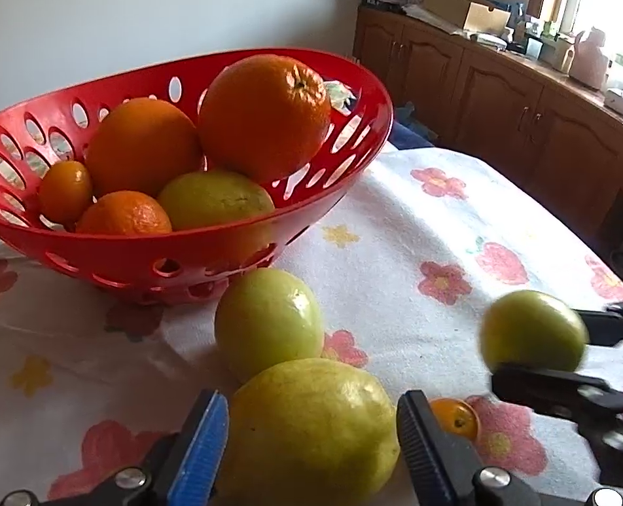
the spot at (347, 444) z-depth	4 in
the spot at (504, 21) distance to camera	52 in
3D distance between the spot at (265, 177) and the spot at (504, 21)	64 in
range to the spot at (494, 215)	13 in
